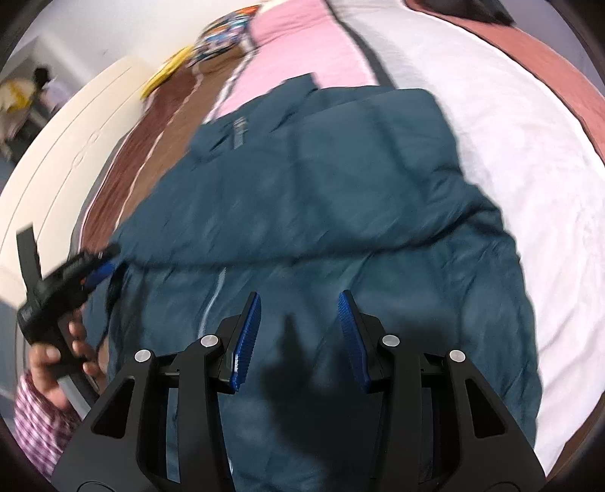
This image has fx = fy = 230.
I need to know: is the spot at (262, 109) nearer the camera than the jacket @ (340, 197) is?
No.
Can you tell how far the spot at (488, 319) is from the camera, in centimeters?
About 10.7 cm.
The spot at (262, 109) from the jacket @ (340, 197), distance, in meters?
About 0.227 m.
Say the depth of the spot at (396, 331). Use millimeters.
About 132 mm.
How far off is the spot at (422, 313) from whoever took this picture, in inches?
About 5.1 in.
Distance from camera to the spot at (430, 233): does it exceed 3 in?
Yes.
